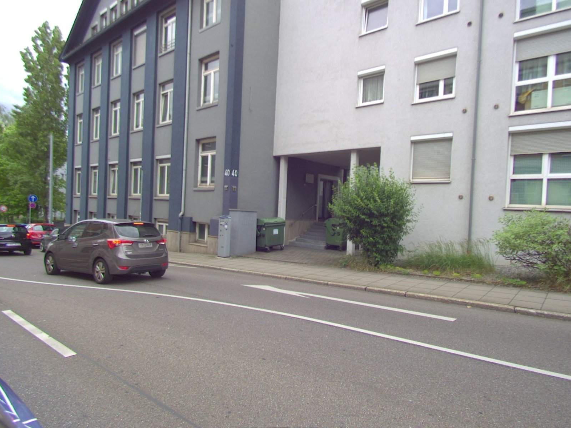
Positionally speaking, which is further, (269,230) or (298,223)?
(298,223)

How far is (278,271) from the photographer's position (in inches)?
438

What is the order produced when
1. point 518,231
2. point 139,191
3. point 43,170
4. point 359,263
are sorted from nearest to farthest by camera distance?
point 518,231, point 359,263, point 139,191, point 43,170

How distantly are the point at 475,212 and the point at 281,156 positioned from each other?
8.70m

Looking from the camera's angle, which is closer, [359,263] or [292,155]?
[359,263]

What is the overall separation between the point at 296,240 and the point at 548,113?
11.5 metres

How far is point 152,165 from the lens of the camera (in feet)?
63.4

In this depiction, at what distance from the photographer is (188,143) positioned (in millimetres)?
17258

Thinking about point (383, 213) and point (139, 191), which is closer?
point (383, 213)

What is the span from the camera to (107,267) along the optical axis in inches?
331

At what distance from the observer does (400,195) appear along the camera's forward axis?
10.6 metres

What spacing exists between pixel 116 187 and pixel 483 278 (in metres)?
20.2

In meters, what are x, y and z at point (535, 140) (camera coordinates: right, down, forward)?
(7.26, -2.07, 10.37)

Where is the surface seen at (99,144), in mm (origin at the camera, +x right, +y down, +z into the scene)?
(-12508, -4536, 23820)

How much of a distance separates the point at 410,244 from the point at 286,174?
680 cm

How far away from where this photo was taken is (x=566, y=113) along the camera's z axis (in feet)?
32.2

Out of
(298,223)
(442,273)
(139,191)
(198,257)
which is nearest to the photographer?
(442,273)

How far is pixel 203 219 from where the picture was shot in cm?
1627

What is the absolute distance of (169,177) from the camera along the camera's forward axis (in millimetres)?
20351

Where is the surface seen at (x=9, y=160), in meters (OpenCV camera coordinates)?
(-33.95, -6.42, 43.52)

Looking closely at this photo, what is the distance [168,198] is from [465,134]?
13.6 m

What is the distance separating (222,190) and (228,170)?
0.99 m

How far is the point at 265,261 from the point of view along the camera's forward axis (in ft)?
43.9
